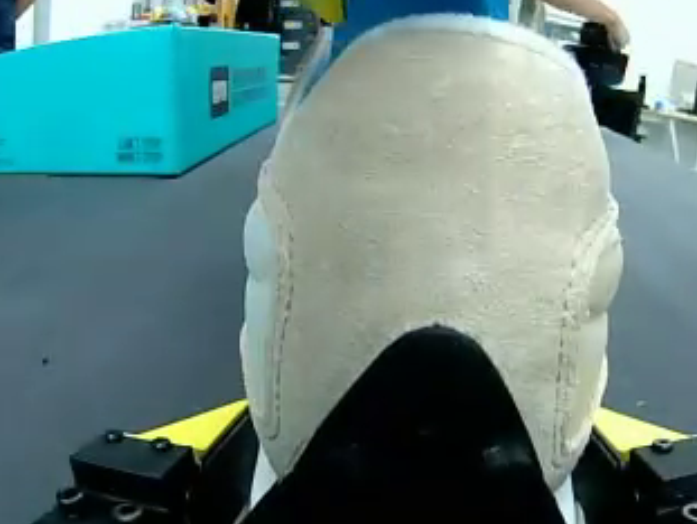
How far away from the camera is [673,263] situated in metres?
0.265

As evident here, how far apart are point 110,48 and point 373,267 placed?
0.423 meters

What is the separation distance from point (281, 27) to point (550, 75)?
9.123ft

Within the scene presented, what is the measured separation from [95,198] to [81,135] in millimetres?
99

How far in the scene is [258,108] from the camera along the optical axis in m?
0.632

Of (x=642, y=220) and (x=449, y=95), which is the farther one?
(x=642, y=220)

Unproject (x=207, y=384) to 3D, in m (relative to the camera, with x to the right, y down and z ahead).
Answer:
(-0.053, 0.045, 0.167)

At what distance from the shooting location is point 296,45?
2.557m

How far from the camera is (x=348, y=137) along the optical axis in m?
0.073

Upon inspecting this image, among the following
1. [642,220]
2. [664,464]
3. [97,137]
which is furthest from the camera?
[97,137]

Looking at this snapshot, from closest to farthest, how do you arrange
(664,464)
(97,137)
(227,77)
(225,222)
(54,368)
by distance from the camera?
1. (664,464)
2. (54,368)
3. (225,222)
4. (97,137)
5. (227,77)

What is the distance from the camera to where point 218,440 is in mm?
91

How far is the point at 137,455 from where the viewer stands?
0.074 m

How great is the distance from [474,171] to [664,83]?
360.3 centimetres

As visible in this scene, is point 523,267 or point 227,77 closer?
point 523,267

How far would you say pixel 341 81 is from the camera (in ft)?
0.239

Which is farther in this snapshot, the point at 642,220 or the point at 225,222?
the point at 642,220

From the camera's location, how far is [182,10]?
9.561 ft

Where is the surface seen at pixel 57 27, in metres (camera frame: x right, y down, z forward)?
(-2.123, -1.564, 2.576)

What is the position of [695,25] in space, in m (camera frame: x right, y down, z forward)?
(2.456, -1.700, 2.412)

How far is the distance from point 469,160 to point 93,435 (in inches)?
5.75

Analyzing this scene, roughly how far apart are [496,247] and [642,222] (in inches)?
13.66

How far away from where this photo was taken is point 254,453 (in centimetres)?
10.1
